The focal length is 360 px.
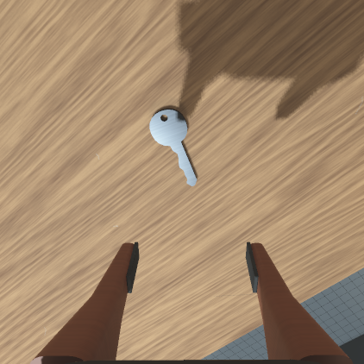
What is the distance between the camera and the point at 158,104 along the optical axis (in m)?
0.200

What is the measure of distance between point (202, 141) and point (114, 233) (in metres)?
0.087

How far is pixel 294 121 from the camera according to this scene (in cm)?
20.0

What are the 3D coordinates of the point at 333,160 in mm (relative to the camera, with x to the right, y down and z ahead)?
(90, -13, 209)

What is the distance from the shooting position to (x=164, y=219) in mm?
233

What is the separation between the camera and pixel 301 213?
227 millimetres

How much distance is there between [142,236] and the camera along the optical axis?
0.240 m

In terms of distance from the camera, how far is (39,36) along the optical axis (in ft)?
0.614

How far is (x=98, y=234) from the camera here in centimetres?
24.1

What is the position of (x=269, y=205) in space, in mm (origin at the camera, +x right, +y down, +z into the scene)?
(56, 15, 225)

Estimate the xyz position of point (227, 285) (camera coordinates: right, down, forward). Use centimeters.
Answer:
(3.3, 7.5, 25.6)

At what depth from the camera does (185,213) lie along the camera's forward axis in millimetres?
230

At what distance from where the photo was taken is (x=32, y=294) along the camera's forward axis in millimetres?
267
